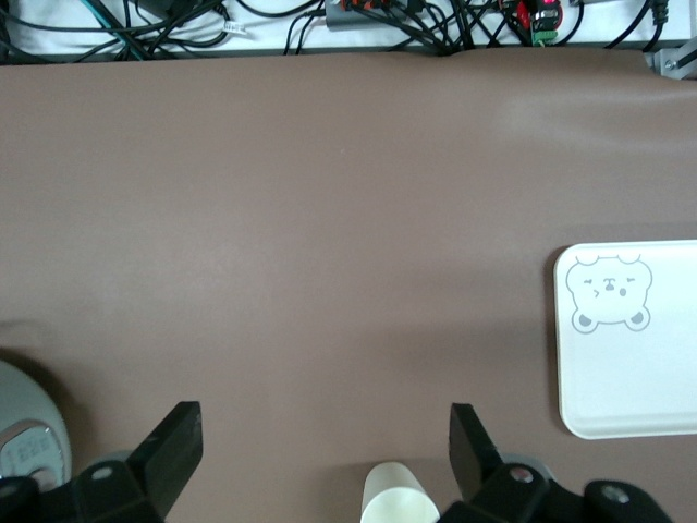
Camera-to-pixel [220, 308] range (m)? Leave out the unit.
0.478
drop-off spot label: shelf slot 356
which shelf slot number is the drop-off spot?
slot 356
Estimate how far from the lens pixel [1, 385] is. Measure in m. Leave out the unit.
0.415
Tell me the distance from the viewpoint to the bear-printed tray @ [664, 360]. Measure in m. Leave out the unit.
0.487
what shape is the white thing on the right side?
rectangle with rounded corners
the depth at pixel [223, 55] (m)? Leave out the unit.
0.502
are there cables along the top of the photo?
yes, lots of them
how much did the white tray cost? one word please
unknown
